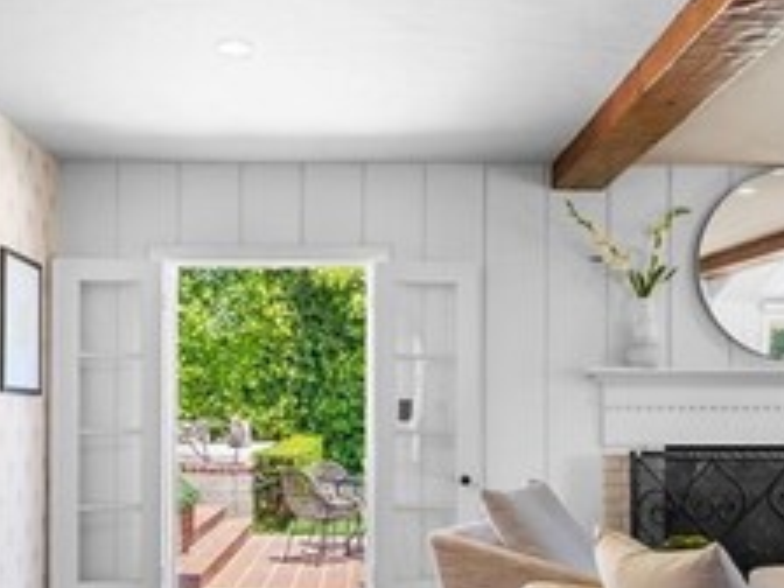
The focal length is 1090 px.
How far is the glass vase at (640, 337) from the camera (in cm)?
565.6
